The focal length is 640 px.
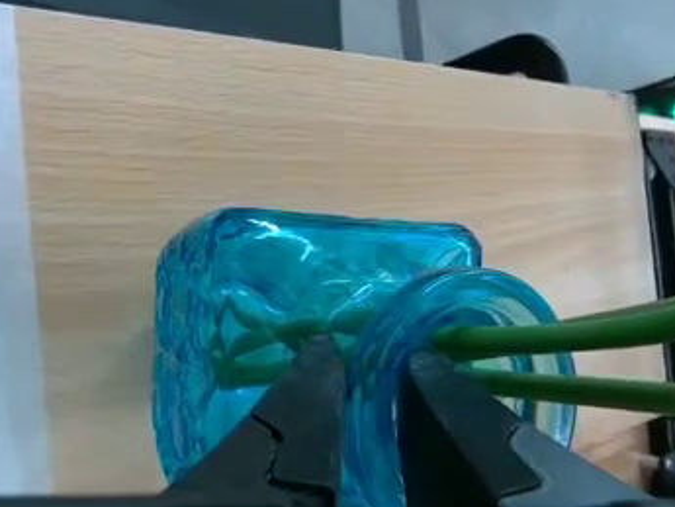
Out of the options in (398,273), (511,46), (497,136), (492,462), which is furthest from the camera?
(511,46)

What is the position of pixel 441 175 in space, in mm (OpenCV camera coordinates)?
(48, -37, 300)

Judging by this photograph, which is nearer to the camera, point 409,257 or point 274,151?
point 409,257

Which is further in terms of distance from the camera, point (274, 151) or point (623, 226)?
point (623, 226)

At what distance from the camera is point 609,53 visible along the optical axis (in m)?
2.04

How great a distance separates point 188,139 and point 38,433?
0.11 meters

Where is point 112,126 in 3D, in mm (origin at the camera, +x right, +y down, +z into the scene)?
(-76, -43, 212)

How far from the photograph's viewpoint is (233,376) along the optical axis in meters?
0.12

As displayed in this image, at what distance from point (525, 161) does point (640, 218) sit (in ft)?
0.37

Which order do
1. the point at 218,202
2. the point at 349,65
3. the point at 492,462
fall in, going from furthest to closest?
1. the point at 349,65
2. the point at 218,202
3. the point at 492,462

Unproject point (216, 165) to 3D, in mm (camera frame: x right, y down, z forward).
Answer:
(-45, -33, 234)

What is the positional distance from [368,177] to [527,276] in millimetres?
110

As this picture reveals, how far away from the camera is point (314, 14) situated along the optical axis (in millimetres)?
1291

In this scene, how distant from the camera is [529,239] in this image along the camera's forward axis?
13.10 inches

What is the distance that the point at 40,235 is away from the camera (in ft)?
0.64

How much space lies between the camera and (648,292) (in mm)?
396

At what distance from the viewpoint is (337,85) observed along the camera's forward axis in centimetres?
27.0

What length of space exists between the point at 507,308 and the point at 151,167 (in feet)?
0.48

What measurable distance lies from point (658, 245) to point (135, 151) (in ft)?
2.02

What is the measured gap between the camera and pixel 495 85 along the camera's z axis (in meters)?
0.33

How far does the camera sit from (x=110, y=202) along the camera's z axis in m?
0.21

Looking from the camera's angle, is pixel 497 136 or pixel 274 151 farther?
pixel 497 136

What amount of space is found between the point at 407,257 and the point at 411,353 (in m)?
0.04
